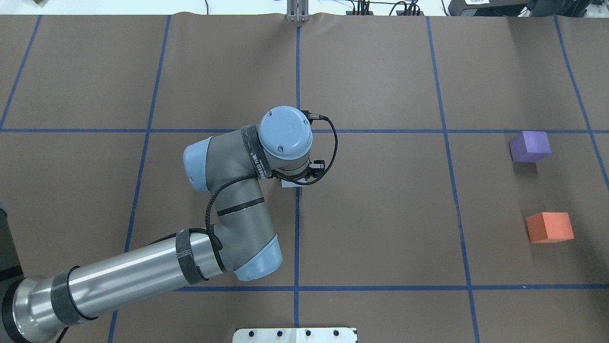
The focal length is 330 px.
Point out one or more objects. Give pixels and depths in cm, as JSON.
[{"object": "black device", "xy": [457, 8], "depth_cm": 115.4}, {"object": "black cables at top", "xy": [359, 8], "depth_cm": 113.5}]
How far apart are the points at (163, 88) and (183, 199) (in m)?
0.337
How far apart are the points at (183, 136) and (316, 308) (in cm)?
55.1
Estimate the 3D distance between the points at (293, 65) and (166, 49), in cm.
37.8
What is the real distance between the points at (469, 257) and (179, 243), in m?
0.658
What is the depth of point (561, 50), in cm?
100.9
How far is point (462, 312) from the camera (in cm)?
74.3
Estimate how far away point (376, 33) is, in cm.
102.6
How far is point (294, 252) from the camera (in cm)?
78.7
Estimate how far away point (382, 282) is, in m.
0.763
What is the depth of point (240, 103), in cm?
93.0
